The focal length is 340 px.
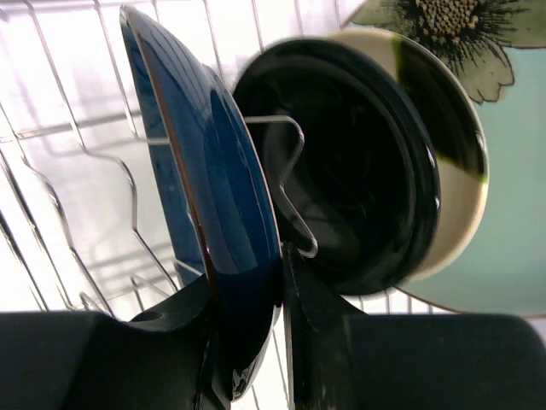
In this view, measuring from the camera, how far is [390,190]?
0.537ft

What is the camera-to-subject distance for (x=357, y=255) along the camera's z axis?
0.189 m

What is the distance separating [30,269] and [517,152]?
29.8cm

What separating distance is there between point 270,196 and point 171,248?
9.7cm

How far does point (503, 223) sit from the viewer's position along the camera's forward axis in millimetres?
185

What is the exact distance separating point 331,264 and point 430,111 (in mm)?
98

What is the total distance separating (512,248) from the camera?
0.602ft

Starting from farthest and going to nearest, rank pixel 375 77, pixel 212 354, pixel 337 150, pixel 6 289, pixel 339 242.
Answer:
1. pixel 6 289
2. pixel 339 242
3. pixel 337 150
4. pixel 375 77
5. pixel 212 354

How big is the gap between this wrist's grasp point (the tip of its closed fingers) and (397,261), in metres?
0.073

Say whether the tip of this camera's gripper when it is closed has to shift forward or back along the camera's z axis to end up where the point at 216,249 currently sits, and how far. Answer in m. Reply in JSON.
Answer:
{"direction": "back", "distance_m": 0.061}

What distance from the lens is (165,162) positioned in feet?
0.567

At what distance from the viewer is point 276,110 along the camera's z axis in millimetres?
184

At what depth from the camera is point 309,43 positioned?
15.6 centimetres

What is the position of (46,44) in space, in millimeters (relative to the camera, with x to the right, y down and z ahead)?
(-131, -93, 191)

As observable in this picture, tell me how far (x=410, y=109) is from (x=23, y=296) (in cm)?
25.9

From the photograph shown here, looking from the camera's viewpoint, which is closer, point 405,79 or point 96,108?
point 405,79

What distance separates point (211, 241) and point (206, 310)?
0.017 m

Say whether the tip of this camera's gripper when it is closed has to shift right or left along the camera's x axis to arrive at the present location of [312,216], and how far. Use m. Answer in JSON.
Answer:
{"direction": "right", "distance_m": 0.027}

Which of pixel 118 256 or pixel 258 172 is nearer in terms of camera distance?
pixel 258 172

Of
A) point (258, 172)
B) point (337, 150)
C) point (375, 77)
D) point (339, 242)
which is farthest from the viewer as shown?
point (339, 242)

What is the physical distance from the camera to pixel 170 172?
17.3 centimetres

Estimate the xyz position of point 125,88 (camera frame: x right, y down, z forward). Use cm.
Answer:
(-9.5, -7.6, 21.3)

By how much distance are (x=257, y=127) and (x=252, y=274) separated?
11.9 cm

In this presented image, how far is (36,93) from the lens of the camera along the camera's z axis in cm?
19.5

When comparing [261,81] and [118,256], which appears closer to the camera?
[261,81]

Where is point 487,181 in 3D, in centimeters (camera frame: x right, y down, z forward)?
(9.5, -1.2, 14.9)

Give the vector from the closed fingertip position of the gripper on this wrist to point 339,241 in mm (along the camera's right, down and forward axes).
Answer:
(43, 0, 44)
